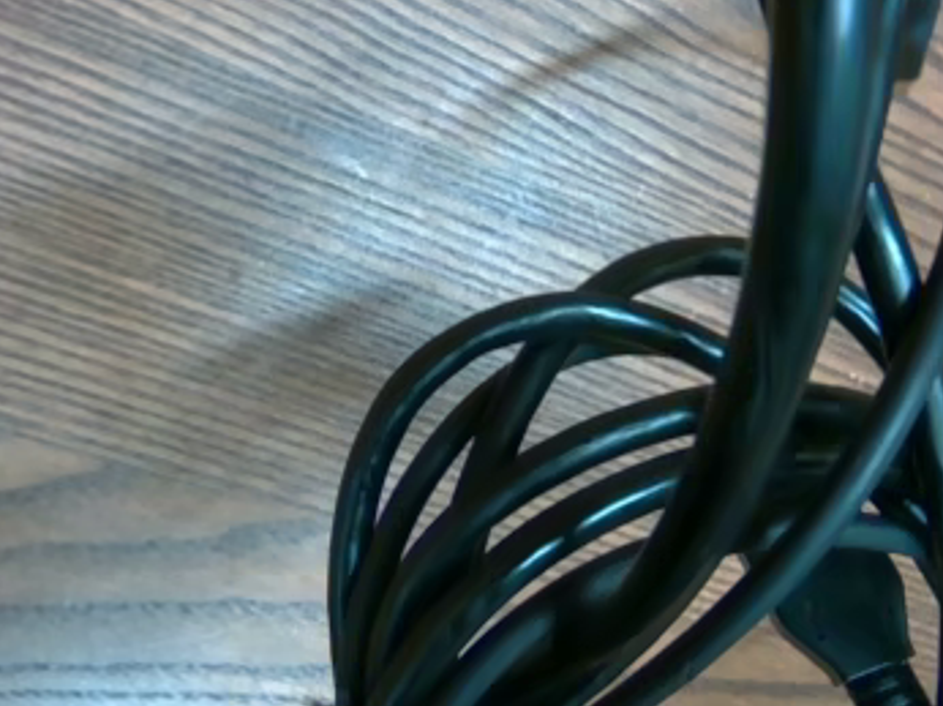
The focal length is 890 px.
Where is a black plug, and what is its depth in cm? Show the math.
Position in the image: (843, 614)
Opposite edges: (829, 677), (906, 608)
Apparent size = sqrt((906 - 829)^2 + (677 - 608)^2) = 103 px
Actual size: about 1.3 cm
Depth = focal length * actual size / apparent size = 890 * 1.3 / 103 = 11.2 cm
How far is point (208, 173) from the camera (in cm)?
19.5
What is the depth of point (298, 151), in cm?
19.8
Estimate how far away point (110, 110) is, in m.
0.188
